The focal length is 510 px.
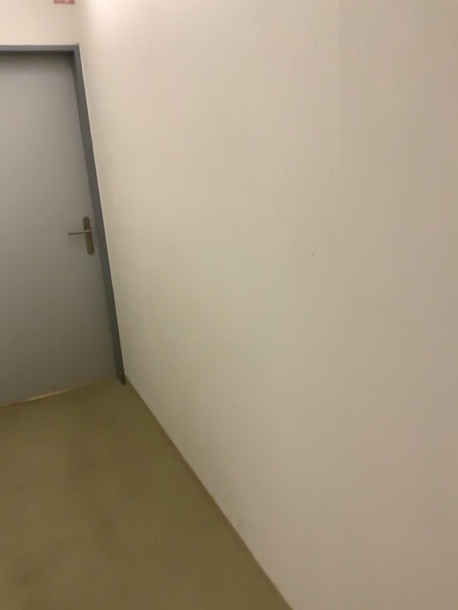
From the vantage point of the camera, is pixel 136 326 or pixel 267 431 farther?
pixel 136 326

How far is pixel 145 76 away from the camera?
1.92 meters

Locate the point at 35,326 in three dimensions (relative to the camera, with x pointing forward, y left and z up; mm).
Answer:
(3127, 1178, -173)

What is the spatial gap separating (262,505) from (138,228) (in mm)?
1352

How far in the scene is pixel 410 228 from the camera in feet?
2.82

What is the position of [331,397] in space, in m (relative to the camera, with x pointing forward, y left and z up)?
(1.17, -0.24, -0.23)

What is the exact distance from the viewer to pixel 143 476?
2.37 metres

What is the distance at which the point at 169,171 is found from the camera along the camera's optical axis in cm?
188

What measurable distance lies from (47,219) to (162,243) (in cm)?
124

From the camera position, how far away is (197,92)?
154 centimetres

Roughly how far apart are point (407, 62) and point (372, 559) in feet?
3.32

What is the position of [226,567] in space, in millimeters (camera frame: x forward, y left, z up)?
(1835, 5, -968)

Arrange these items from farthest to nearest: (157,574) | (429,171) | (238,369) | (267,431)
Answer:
(157,574) → (238,369) → (267,431) → (429,171)

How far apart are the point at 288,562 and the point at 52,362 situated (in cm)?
216

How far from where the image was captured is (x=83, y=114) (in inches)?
115

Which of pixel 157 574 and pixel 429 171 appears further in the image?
pixel 157 574

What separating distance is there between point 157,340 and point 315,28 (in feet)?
5.52

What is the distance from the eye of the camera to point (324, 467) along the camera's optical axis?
1.25m

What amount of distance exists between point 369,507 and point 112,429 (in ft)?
6.42

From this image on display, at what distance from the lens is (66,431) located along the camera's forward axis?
2.81 meters

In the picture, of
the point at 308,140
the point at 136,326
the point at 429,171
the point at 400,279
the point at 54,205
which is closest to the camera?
the point at 429,171

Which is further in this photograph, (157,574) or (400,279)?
(157,574)

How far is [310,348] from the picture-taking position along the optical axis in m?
1.22
